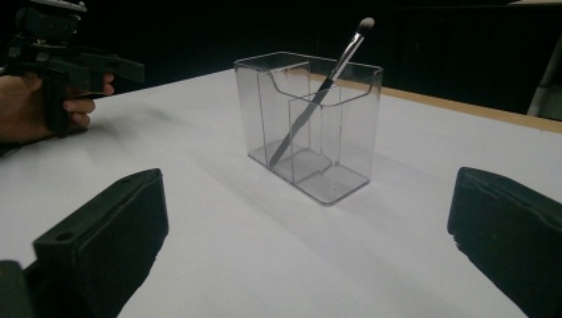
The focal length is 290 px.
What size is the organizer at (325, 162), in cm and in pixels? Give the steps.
Actual span ≈ 12.2 cm
Edges: (295, 186), (310, 56)
Span in pixels = √((310 − 295)² + (186 − 56)²) = 131 px
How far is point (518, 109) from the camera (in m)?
1.35
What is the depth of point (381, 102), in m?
0.44
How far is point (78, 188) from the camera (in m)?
0.28
